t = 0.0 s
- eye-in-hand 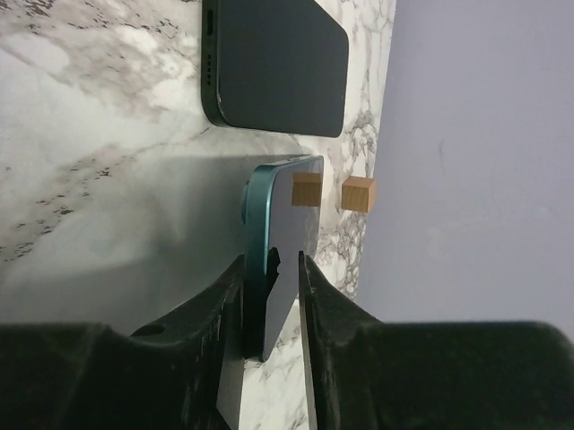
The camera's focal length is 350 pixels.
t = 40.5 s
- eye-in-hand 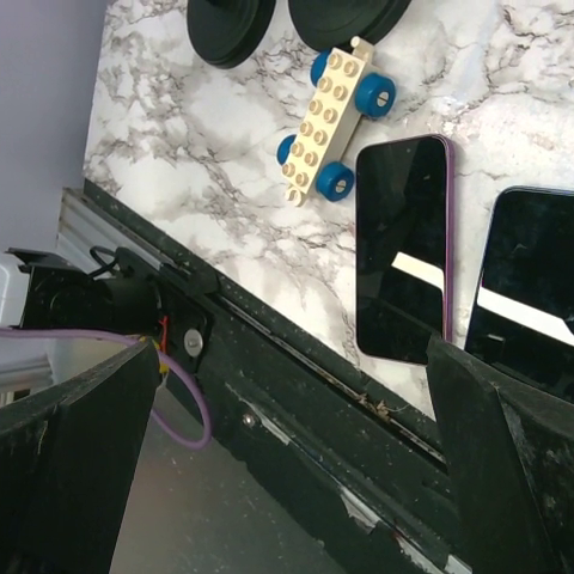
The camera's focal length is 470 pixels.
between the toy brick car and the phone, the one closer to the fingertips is the phone.
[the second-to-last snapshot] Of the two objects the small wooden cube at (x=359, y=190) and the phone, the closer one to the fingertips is the phone.
